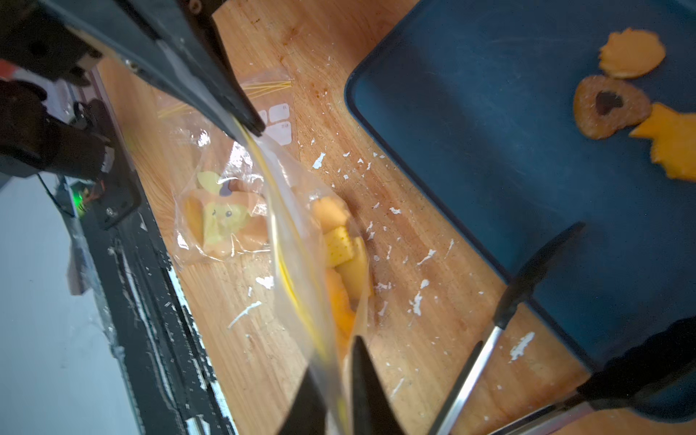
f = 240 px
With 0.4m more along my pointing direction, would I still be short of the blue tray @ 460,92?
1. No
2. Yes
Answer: 1. No
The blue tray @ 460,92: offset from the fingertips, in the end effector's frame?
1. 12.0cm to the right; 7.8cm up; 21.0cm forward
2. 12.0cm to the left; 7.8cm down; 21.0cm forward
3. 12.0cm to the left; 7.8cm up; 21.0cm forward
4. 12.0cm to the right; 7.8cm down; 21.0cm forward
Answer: 1. 12.0cm to the right; 7.8cm up; 21.0cm forward
